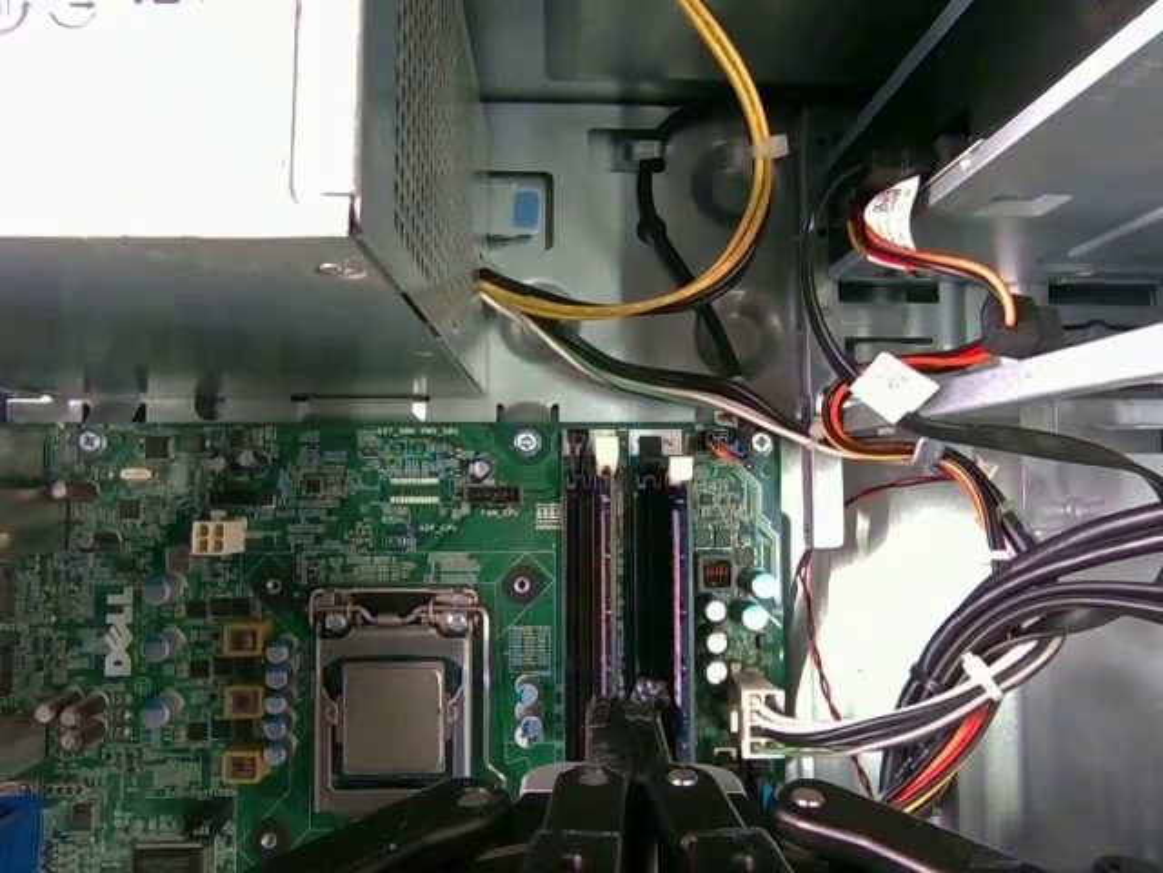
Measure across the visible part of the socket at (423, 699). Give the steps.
Physical span ~ 5.1 cm
Edge pixels: (314, 701), (489, 698)
Span in pixels = sqrt((489 - 314)**2 + (701 - 698)**2) = 175 px
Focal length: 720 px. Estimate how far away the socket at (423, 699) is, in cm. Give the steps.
Depth = focal length * physical span / span in pixels = 720 * 5.1 / 175 = 21.0 cm
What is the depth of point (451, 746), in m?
0.211
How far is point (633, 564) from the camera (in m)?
0.216
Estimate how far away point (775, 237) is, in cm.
24.0
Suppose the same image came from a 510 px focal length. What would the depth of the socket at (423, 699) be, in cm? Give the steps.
Depth = focal length * physical span / span in pixels = 510 * 5.1 / 175 = 14.9 cm
